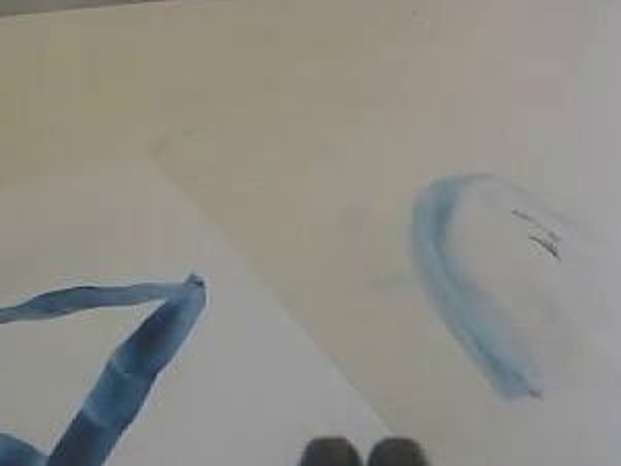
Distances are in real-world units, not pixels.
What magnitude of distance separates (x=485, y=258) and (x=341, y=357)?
3.43 inches

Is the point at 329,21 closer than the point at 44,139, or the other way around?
the point at 44,139

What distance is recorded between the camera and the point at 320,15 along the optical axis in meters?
0.673

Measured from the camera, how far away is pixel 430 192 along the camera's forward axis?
48.0 centimetres

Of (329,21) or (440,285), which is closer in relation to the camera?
(440,285)

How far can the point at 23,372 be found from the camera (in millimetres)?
393

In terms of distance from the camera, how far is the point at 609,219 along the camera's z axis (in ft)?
1.474

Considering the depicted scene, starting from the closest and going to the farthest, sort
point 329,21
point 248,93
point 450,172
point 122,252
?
1. point 122,252
2. point 450,172
3. point 248,93
4. point 329,21

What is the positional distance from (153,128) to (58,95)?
7.9cm

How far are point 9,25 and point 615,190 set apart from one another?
42.9 cm

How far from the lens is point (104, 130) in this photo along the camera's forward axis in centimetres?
55.7

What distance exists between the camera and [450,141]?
0.520 metres

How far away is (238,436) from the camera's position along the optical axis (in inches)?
13.99

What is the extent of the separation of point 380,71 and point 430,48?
4.2 centimetres

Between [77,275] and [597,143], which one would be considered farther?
[597,143]

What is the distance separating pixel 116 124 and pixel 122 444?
0.249 m

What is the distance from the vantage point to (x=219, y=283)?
1.415 ft

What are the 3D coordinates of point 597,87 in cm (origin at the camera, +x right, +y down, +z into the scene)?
(15.8, -8.0, 55.8)

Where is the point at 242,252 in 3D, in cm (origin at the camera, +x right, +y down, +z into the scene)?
(-3.0, 0.9, 44.9)

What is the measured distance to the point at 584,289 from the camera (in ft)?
1.341

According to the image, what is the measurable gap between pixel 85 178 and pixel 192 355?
0.159m

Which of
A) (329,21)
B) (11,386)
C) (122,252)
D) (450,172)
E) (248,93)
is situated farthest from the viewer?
(329,21)

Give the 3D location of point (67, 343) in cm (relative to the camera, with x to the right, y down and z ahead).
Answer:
(-9.6, 4.4, 40.5)
